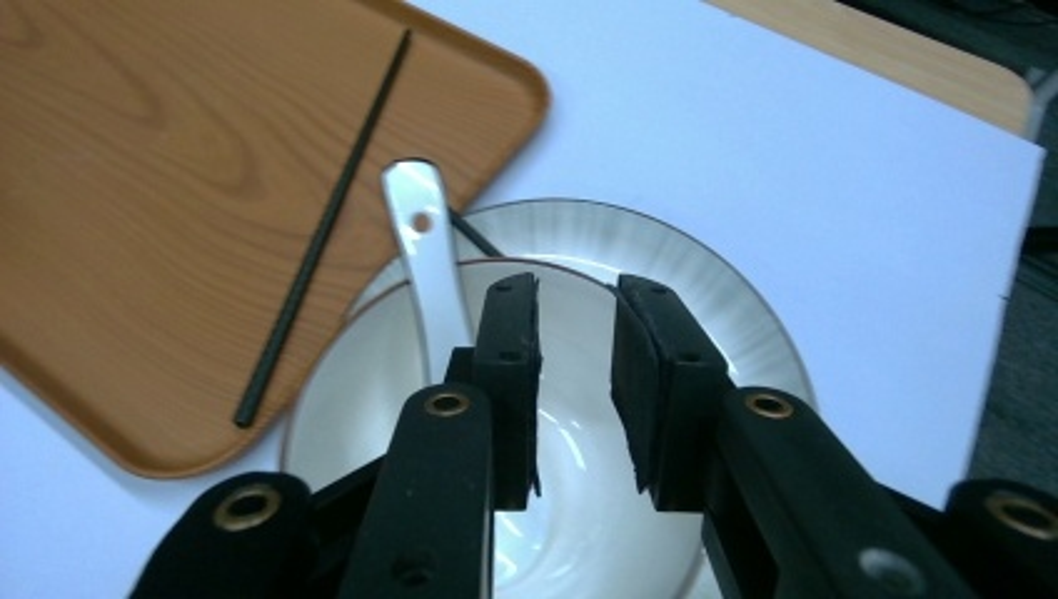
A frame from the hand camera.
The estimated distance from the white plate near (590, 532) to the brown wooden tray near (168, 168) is 26.0 centimeters.
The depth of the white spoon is 16.0 centimeters.
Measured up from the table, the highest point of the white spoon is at 9.0 centimeters.
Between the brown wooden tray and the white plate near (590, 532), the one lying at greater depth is the brown wooden tray.
